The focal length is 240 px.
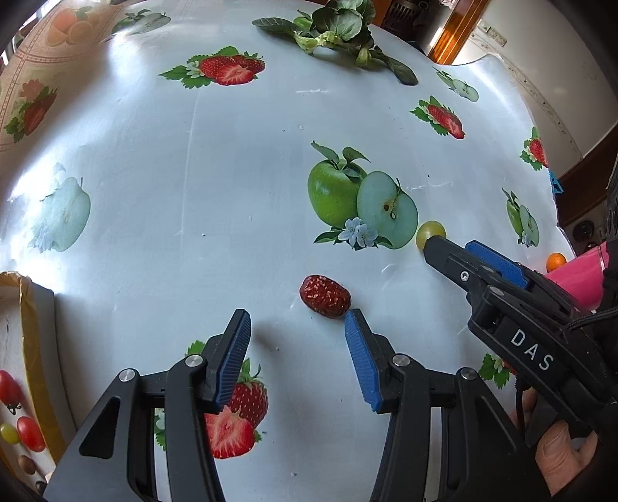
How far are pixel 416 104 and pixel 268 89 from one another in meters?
0.173

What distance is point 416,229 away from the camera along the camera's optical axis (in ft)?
0.546

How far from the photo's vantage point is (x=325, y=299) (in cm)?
12.5

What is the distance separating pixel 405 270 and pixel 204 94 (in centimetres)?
20.6

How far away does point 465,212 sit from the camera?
0.183 metres

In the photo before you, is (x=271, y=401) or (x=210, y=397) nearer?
(x=210, y=397)

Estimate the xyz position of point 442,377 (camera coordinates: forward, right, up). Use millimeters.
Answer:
(67, 53, -46)

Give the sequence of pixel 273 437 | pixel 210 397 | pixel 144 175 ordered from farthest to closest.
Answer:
pixel 144 175 > pixel 273 437 > pixel 210 397

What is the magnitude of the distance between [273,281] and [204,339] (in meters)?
0.053

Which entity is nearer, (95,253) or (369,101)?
(95,253)

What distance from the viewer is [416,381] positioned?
0.063 meters

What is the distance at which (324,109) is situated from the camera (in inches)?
6.80

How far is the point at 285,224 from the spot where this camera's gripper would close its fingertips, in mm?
55

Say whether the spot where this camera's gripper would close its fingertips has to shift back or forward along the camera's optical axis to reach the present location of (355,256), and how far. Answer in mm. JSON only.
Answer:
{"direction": "forward", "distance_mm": 20}

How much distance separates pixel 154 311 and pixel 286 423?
0.100m

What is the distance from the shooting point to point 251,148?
15.1 cm

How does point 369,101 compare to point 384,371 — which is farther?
point 369,101

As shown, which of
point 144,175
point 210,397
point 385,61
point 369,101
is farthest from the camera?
point 385,61

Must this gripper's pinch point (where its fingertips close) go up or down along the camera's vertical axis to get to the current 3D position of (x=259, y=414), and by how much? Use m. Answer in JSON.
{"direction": "down", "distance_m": 0.056}

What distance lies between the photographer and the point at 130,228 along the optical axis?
127 millimetres

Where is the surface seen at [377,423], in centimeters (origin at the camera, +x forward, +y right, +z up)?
(11.5, 5.0, -10.6)

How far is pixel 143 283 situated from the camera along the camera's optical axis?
122mm

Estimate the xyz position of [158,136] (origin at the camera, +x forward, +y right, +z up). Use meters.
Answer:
(0.137, -0.102, 0.086)

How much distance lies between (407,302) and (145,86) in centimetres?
27.5

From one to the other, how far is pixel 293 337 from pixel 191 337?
0.192 ft

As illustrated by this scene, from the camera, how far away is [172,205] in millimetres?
135

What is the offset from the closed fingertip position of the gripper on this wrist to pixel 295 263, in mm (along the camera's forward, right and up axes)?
(12, -1, 29)
